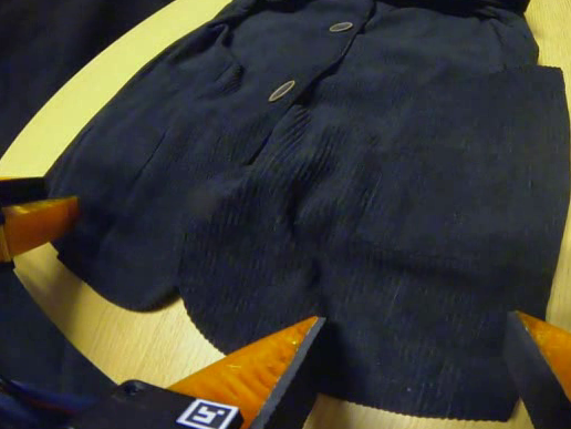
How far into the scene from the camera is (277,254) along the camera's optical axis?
172mm

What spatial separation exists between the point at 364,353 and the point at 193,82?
271 mm

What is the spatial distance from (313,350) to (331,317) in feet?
0.096

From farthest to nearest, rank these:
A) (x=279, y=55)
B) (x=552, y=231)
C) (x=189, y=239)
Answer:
(x=279, y=55) > (x=189, y=239) > (x=552, y=231)

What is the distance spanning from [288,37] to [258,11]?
100 mm

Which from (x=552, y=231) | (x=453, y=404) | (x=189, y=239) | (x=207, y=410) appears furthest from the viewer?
(x=189, y=239)

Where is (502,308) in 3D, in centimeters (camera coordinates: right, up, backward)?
(8.7, -4.6, -12.7)

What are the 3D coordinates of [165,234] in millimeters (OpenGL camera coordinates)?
(-73, -13, -209)

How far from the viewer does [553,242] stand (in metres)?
0.131

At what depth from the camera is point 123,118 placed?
292 millimetres

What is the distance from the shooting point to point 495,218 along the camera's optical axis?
0.145 meters

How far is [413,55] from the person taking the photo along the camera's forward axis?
0.234 m

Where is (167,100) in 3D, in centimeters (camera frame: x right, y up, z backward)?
(-10.8, 10.5, -28.8)

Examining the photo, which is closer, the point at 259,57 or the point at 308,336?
the point at 308,336

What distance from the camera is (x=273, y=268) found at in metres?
0.171

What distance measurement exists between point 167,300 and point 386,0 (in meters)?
0.333

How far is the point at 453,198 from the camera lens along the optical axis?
15.8cm

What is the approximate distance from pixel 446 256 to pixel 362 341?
0.056 meters

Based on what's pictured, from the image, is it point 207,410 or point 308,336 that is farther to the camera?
point 308,336

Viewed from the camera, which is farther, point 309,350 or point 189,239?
point 189,239

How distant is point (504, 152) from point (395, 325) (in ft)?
0.377

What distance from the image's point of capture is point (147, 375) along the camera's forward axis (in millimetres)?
167

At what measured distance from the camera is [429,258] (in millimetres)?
146
